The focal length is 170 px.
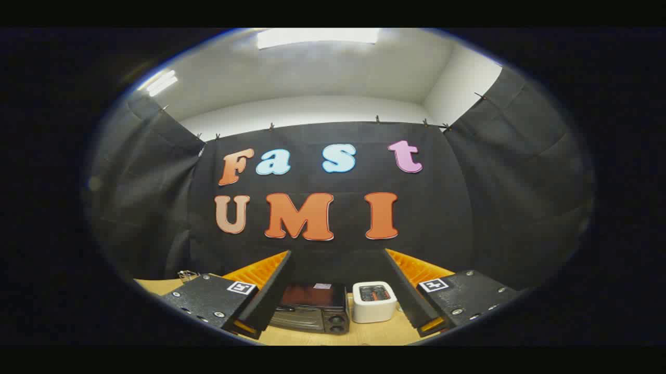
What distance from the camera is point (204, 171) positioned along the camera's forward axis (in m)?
1.041

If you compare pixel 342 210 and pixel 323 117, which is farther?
pixel 323 117

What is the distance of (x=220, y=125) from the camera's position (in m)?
1.897

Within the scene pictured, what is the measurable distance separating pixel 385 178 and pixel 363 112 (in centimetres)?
164.0

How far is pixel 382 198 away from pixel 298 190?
0.470m

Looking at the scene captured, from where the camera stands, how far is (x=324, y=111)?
2.037 m

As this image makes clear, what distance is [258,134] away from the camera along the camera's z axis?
1.105m

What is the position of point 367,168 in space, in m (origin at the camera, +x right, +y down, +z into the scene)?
(0.173, -0.169, 0.968)

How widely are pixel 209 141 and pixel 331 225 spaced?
4.438 ft

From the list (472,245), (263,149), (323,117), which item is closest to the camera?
(472,245)

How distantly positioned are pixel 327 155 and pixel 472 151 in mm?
983

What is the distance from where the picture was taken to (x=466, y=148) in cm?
88.7

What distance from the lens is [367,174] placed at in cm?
95.7

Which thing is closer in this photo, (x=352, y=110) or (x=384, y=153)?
(x=384, y=153)

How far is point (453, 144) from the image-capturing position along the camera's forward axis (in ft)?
3.247

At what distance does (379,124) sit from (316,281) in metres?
1.194

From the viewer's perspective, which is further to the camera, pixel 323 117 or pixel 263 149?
pixel 323 117

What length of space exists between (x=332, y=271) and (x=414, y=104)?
9.450ft

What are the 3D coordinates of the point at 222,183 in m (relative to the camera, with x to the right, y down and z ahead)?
(-0.808, -0.087, 1.005)

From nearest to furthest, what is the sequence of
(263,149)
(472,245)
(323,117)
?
(472,245)
(263,149)
(323,117)

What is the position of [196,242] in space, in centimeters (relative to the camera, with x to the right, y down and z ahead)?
(-104.8, 41.8, 88.6)

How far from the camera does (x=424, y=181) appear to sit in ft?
3.060

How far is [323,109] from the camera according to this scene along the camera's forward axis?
2048 mm
